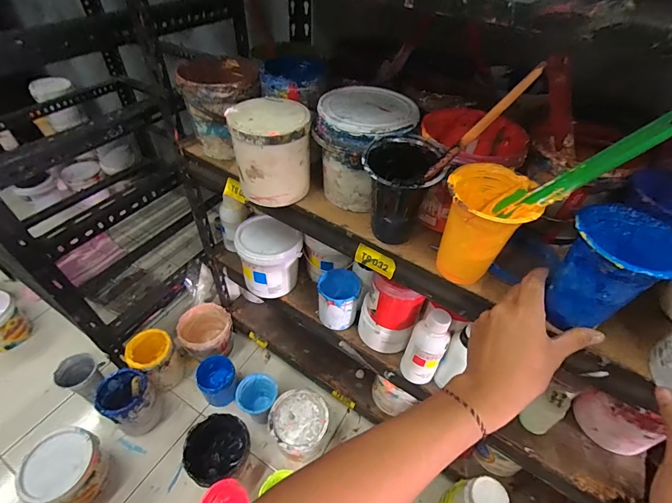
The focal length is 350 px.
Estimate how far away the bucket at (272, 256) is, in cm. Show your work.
Edge pixels: (266, 214), (266, 298)
Real size ≈ 16.8 cm
Apparent size = 298 - 214 = 84 px
Distance = focal length · real size / apparent size = 350 · 16.8 / 84 = 70.0 cm
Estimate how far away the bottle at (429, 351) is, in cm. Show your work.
Edge pixels: (442, 309), (411, 382)
Real size ≈ 12.9 cm
Apparent size = √((442 - 411)² + (382 - 309)²) = 79 px
Distance = focal length · real size / apparent size = 350 · 12.9 / 79 = 57.2 cm
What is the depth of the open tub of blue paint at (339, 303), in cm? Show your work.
Edge pixels: (339, 268), (339, 331)
Real size ≈ 11.6 cm
Apparent size = 331 - 268 = 63 px
Distance = focal length · real size / apparent size = 350 · 11.6 / 63 = 64.4 cm
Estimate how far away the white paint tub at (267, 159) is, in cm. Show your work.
Edge pixels: (267, 97), (267, 207)
Real size ≈ 14.9 cm
Apparent size = 207 - 97 = 110 px
Distance = focal length · real size / apparent size = 350 · 14.9 / 110 = 47.4 cm
